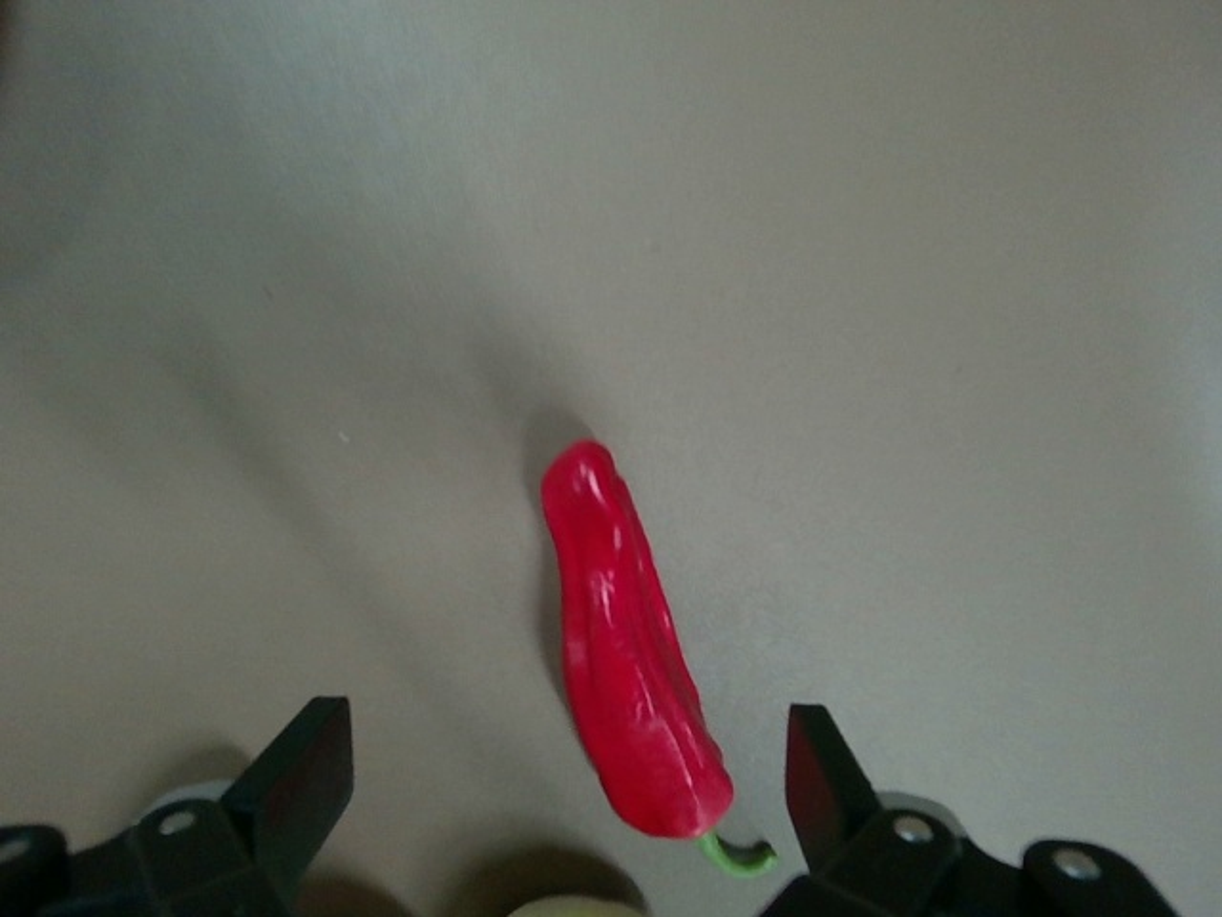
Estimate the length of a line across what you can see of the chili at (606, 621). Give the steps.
True span ≈ 12.8 cm
Opposite edges: (546, 471), (695, 840)
Span in pixels = √((695 - 546)² + (840 - 471)²) = 398 px
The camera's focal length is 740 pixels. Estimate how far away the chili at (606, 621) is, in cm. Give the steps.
Depth = focal length · true span / span in pixels = 740 · 12.8 / 398 = 23.8 cm
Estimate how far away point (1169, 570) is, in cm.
28.5
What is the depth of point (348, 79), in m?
0.228
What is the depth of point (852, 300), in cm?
25.6
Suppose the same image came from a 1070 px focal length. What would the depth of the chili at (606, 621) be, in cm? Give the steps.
Depth = focal length · true span / span in pixels = 1070 · 12.8 / 398 = 34.4 cm
